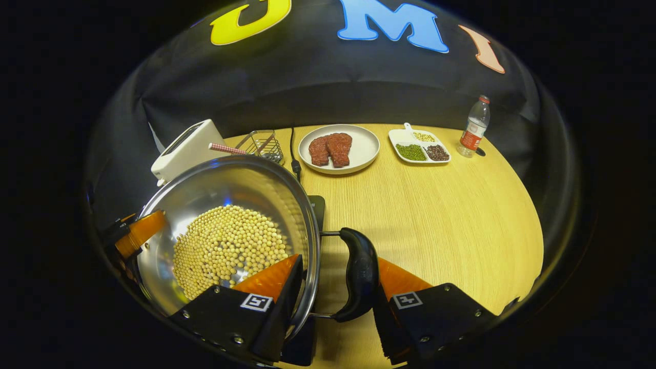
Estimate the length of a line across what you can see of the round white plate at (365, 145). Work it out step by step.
Real size ≈ 20.7 cm
Edges: (298, 149), (378, 149)
Size in the image = 378 − 298 = 80 px
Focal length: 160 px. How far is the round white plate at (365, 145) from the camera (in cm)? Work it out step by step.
Distance = focal length × real size / size in the image = 160 × 20.7 / 80 = 41.4 cm
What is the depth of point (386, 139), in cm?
44.4
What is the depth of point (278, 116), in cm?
49.3
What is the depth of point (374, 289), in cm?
8.4
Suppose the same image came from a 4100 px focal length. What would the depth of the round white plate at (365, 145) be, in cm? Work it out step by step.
Distance = focal length × real size / size in the image = 4100 × 20.7 / 80 = 1060.9 cm
